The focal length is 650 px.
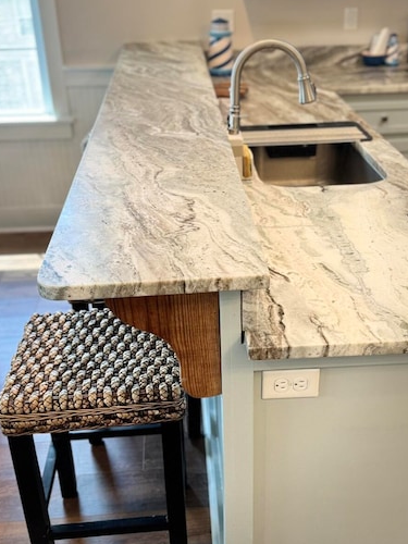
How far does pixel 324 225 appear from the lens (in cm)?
155

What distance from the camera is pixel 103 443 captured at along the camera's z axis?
221 centimetres

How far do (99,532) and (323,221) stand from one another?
94 cm

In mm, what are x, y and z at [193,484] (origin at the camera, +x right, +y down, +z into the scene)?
(-34, 666, 2018)

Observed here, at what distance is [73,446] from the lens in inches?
86.4

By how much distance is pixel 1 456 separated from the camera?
2172 millimetres

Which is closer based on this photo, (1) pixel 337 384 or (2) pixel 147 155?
(1) pixel 337 384

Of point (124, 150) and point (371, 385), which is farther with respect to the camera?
point (124, 150)

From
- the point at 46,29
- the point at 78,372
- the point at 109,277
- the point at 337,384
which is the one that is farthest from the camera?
the point at 46,29

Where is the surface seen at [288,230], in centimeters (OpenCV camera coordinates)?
(20, -10, 154)

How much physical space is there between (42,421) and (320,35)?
9.01 feet

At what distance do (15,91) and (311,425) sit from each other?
2911mm

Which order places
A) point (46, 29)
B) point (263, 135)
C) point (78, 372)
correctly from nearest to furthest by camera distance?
point (78, 372), point (263, 135), point (46, 29)

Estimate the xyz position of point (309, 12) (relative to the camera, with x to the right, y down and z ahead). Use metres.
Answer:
(0.55, -1.35, 3.42)

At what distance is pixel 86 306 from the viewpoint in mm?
2020

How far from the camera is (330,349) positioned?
1130 millimetres

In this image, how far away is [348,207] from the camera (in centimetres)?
165

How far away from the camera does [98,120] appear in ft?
6.19

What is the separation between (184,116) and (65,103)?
1.86 meters

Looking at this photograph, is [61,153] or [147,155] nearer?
[147,155]

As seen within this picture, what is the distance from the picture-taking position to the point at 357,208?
164cm

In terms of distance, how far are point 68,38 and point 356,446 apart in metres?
2.85

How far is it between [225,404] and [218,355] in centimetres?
11
